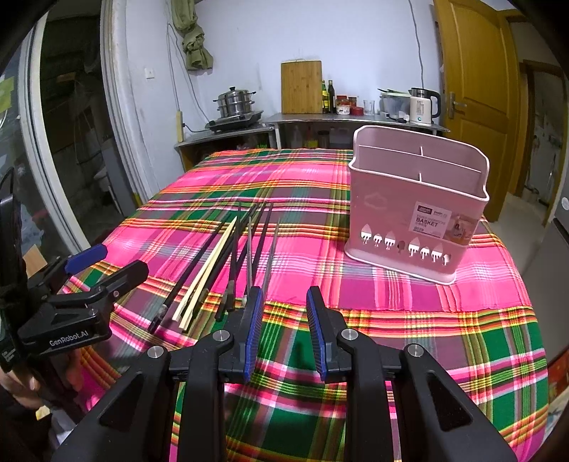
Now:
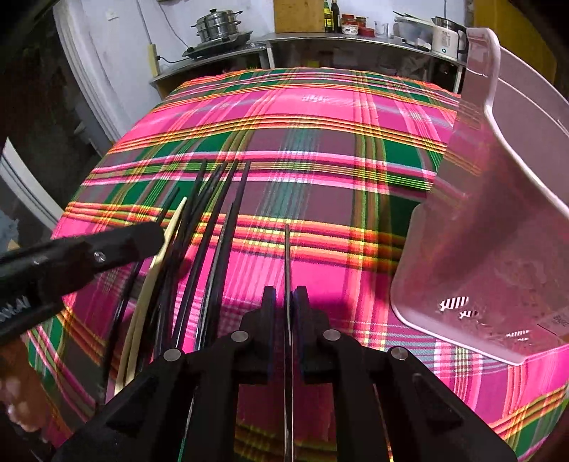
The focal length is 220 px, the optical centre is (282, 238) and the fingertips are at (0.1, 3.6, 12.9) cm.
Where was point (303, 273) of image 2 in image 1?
[299, 241]
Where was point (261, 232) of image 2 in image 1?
[281, 229]
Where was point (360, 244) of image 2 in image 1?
[329, 231]
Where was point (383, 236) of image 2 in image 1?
[340, 229]
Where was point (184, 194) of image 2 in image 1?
[235, 216]
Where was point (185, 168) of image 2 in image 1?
[233, 205]
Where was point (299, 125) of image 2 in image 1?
[300, 185]
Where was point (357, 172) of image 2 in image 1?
[329, 206]
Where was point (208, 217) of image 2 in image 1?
[252, 225]
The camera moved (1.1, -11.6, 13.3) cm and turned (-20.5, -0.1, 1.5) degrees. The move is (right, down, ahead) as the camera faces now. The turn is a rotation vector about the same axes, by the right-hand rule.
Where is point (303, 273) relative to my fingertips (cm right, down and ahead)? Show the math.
Same point in image 1: (299, 241)
Lens distortion: small
Without the rotation = (299, 241) rotated by (20.5, 0.1, -1.5) degrees = (299, 159)
Shift in y = 159 − 273 = -114 px
Pixels from centre = 159 − 238 = -79 px
Depth = (focal length × move down − pixels from centre × move ahead) ÷ shift = (220 × (-11.6) − (-79) × 13.3) ÷ (-114) = (-2552 − (-1050.7)) ÷ (-114) = -1501.3 ÷ (-114) = 13.2 cm
Right of the camera = (x − centre x) × depth ÷ focal length = (303 − 282) × 13.2 ÷ 220 = 1.3 cm
Down from the camera = (y − centre y) × depth ÷ focal length = (273 − 238) × 13.2 ÷ 220 = 2.1 cm
Offset = (right, down, depth) − fingertips = (1.3, 2.1, 13.2) − (0.1, 3.6, 12.9) = (1.2, -1.5, 0.3) cm
Between the fingers? maybe
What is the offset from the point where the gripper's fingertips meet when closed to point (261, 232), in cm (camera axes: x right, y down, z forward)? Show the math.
Same point in image 1: (281, 229)
Lens distortion: small
Without the rotation = (281, 229) rotated by (20.5, 0.1, -1.5) degrees = (280, 145)
Shift in y = 145 − 232 = -87 px
Pixels from centre = 145 − 238 = -93 px
Depth = (focal length × move down − pixels from centre × move ahead) ÷ shift = (220 × (-11.6) − (-93) × 13.3) ÷ (-87) = (-2552 − (-1236.9)) ÷ (-87) = -1315.1 ÷ (-87) = 15.1 cm
Right of the camera = (x − centre x) × depth ÷ focal length = (261 − 282) × 15.1 ÷ 220 = -1.4 cm
Down from the camera = (y − centre y) × depth ÷ focal length = (232 − 238) × 15.1 ÷ 220 = -0.4 cm
Offset = (right, down, depth) − fingertips = (-1.4, -0.4, 15.1) − (0.1, 3.6, 12.9) = (-1.5, -4.0, 2.2) cm
Between the fingers? no
